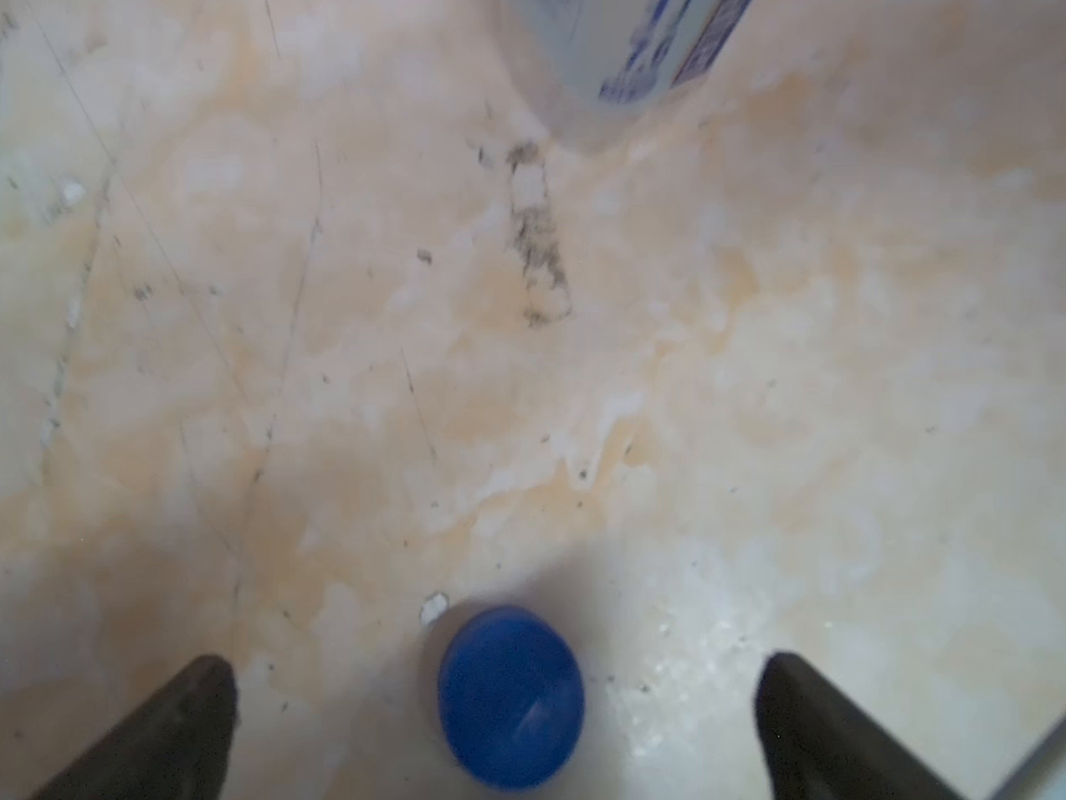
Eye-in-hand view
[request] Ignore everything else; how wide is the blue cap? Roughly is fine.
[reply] 3 centimetres.
